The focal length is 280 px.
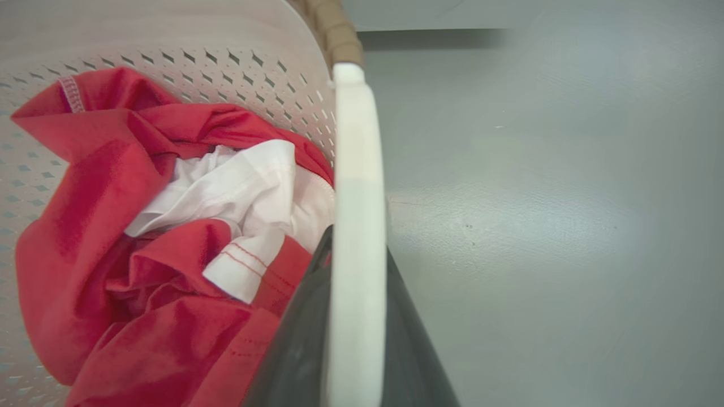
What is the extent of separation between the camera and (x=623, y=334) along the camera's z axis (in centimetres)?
17.3

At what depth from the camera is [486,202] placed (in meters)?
0.19

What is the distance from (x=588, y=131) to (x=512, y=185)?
0.06 m

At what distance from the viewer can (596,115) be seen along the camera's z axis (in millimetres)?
184

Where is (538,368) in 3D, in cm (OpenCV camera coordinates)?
(11.4, 9.3, 17.8)

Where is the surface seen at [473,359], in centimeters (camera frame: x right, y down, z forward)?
(7.4, 9.0, 18.5)

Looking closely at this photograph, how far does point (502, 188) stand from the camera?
189 mm

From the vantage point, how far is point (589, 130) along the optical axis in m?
0.18

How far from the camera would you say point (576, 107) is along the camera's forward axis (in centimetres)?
18.6

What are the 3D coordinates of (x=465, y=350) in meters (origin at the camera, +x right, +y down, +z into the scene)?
(0.070, 0.084, 0.186)

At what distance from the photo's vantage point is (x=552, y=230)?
0.18 metres

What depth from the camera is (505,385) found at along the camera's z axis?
0.18m

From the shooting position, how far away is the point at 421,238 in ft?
0.64

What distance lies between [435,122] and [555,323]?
0.514 feet

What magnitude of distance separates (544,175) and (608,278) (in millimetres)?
78

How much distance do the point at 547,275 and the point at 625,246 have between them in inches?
2.12

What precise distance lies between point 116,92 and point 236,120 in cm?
6.4

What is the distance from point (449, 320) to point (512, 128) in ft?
0.45
